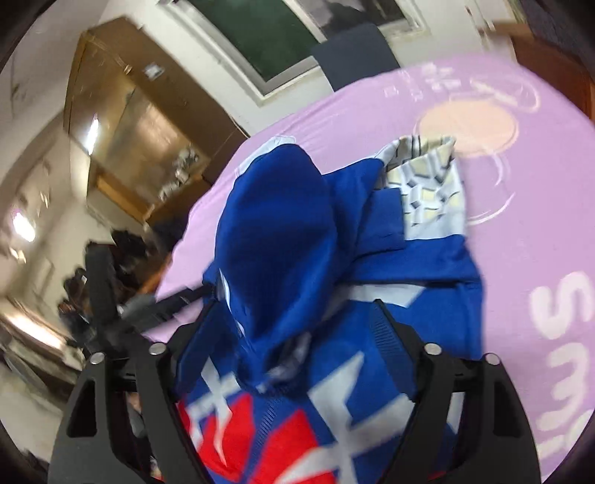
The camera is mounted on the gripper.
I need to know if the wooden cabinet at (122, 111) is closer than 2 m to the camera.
yes

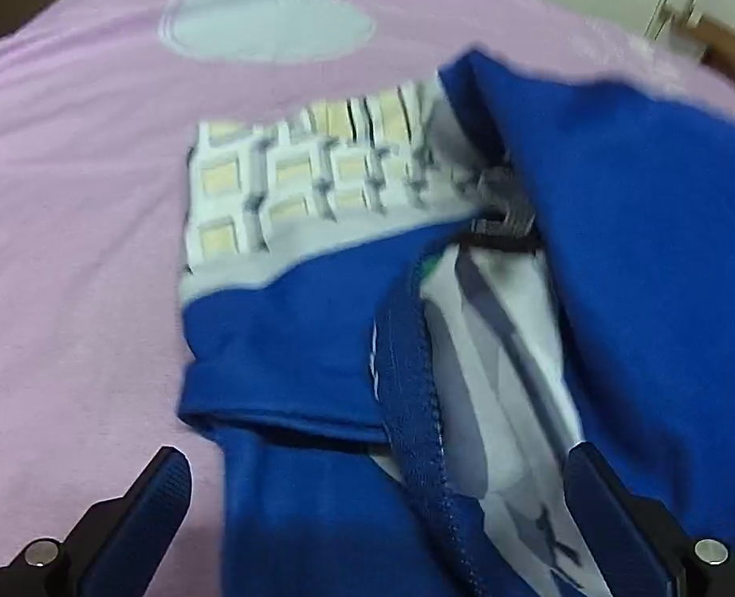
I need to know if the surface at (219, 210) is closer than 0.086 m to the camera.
no

